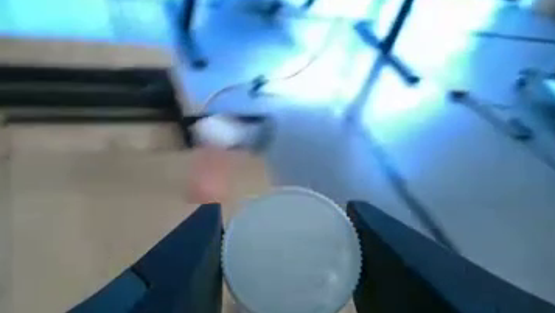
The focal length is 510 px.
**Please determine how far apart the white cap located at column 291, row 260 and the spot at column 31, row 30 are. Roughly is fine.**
2.5 meters

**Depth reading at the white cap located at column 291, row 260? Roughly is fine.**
0.1 meters

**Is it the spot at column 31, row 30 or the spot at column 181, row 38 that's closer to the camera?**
The spot at column 31, row 30

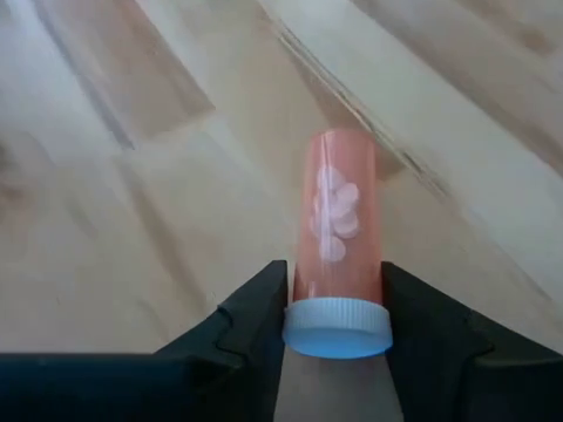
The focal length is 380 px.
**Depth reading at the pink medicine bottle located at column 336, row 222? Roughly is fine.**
0.1 meters

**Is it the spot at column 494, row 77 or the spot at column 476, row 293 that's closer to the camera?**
The spot at column 476, row 293

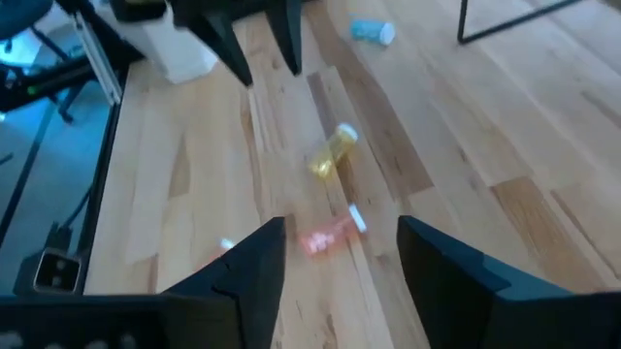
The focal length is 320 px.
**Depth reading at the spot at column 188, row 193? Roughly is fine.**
0.4 meters

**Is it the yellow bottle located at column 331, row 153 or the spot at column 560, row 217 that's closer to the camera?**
The spot at column 560, row 217

